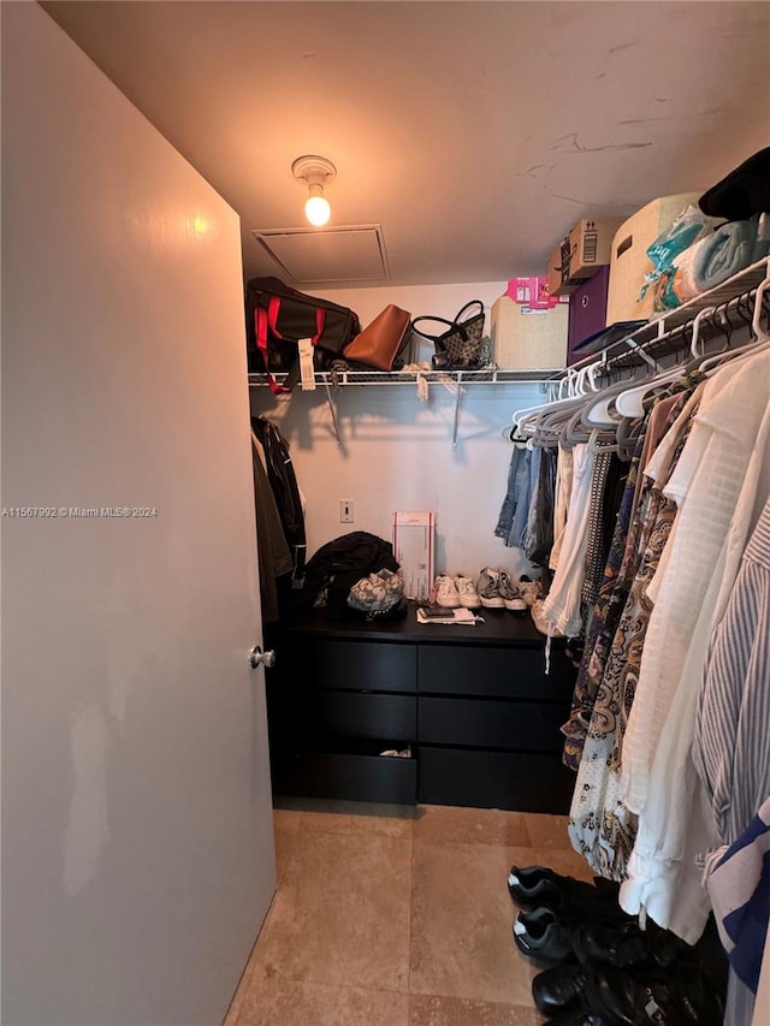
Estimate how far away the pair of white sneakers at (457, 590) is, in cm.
199.0
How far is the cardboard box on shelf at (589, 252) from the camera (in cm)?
144.5
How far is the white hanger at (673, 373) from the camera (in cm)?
96.4
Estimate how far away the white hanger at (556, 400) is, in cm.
168.7
